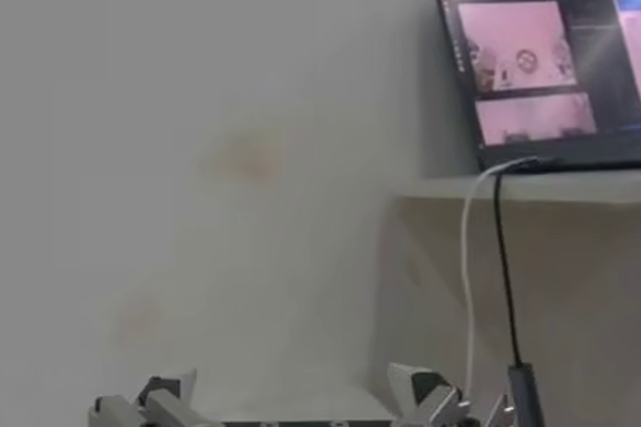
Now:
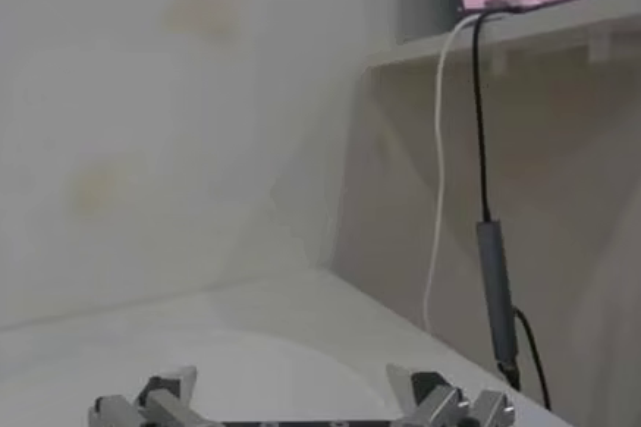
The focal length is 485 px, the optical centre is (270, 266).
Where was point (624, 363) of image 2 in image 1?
out of view
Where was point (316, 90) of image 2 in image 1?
[347, 219]
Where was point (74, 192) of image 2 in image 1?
[122, 324]
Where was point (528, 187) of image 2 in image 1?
[561, 299]
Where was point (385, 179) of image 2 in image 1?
[416, 298]
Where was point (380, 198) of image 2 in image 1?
[412, 316]
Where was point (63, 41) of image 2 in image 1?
[118, 191]
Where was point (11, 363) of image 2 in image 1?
out of view
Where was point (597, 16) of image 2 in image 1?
[608, 198]
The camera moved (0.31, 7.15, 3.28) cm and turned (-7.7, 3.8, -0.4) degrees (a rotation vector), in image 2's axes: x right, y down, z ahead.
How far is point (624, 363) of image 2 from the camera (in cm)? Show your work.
Same point in image 1: out of view, so can't triangulate
Depth by eye ≈ 89.5 cm
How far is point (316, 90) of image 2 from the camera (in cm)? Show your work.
Same point in image 1: (347, 219)
Lens distortion: small
Corrected for the turn = (347, 219) rotated by (7.7, -3.8, 0.4) degrees = (316, 153)
Disparity in y = 153 - 90 = 63 px
Pixels from centre = 153 - 266 = -113 px
Depth = (focal length · move down - pixels from centre · move ahead) / disparity = (485 · 7.15 - (-113) · 3.28) / 63 = (3467.75 - (-370.64)) / 63 = 3838.39 / 63 = 60.9 cm
